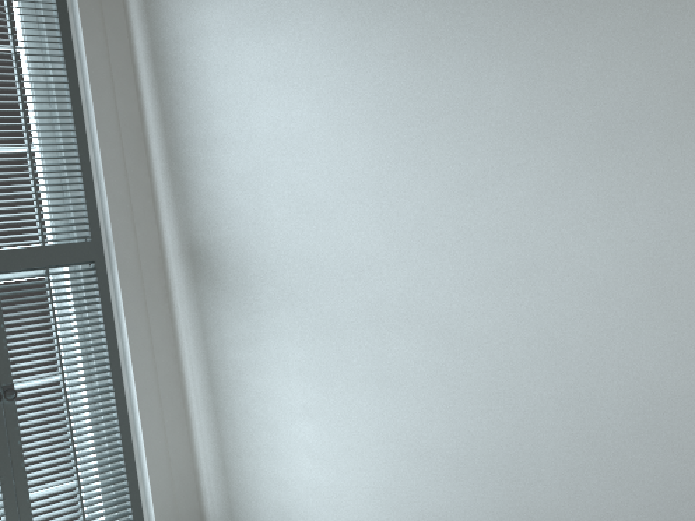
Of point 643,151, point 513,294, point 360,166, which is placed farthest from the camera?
point 360,166

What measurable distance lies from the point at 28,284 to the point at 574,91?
1.56 meters

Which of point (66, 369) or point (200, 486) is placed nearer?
point (66, 369)

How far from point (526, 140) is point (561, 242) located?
0.26 metres

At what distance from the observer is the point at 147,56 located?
3772mm

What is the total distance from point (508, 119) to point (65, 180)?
1.37 m

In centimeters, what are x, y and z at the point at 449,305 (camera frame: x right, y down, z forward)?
(26, 11, 317)

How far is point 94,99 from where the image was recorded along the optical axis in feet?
12.1

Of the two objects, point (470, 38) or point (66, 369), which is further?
point (66, 369)

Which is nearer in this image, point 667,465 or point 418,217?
point 667,465

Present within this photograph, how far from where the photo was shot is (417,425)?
326 cm

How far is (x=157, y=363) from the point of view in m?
3.75

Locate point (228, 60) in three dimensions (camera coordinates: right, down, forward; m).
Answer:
(-0.34, -0.58, 3.56)

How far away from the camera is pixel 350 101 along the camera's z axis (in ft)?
10.8

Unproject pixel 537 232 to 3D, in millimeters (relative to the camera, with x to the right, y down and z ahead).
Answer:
(448, -67, 2993)

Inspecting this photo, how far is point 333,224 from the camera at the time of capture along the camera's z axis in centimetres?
338

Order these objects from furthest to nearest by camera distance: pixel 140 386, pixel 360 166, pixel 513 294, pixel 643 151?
pixel 140 386 → pixel 360 166 → pixel 513 294 → pixel 643 151

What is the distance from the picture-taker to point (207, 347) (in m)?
3.72

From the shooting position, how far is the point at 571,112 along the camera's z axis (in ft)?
9.55

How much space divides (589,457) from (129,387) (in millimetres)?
1422

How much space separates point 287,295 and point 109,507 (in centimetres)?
83

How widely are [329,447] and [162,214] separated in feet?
2.97

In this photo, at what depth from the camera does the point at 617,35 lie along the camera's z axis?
2.82 metres
